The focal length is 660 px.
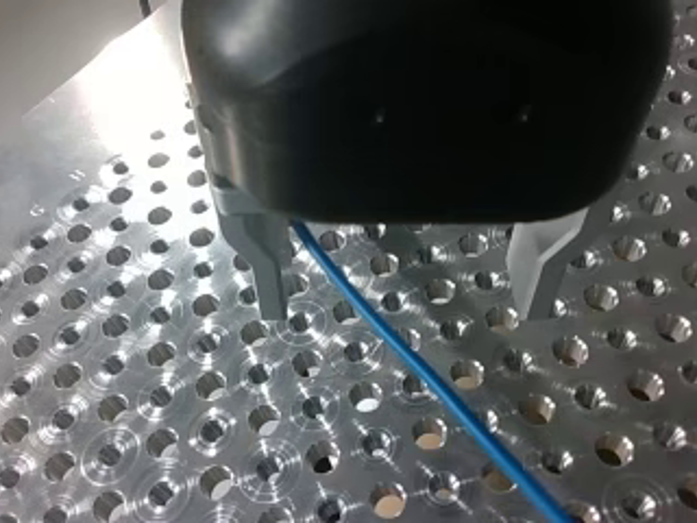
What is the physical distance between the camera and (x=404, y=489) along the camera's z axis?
0.162 m

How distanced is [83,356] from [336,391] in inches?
3.12

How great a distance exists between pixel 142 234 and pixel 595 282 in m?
0.147

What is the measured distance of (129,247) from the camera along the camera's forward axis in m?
0.224

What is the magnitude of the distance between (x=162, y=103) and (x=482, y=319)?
160 millimetres

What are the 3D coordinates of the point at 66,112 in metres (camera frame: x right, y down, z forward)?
(-0.115, -0.061, 0.273)

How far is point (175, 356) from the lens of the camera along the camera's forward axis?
196mm

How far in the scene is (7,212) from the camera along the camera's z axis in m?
0.243

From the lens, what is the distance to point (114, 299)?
0.694 feet

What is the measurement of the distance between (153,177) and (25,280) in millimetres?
56

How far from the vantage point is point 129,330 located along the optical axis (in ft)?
0.668

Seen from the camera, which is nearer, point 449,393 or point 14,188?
point 449,393

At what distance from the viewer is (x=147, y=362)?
0.196 meters

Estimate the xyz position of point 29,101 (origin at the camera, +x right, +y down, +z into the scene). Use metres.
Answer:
(-0.134, -0.067, 0.283)

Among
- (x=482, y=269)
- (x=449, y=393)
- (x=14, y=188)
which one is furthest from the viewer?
(x=14, y=188)

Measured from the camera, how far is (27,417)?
0.190m

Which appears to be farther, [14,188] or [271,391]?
[14,188]

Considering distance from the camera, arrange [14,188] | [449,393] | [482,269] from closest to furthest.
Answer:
[449,393] → [482,269] → [14,188]

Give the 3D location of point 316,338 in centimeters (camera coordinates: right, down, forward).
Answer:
(-0.9, 2.3, 19.2)

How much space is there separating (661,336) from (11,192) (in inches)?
8.89

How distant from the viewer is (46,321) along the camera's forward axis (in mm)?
210

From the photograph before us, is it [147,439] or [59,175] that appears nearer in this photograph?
[147,439]

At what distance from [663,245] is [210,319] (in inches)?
5.38
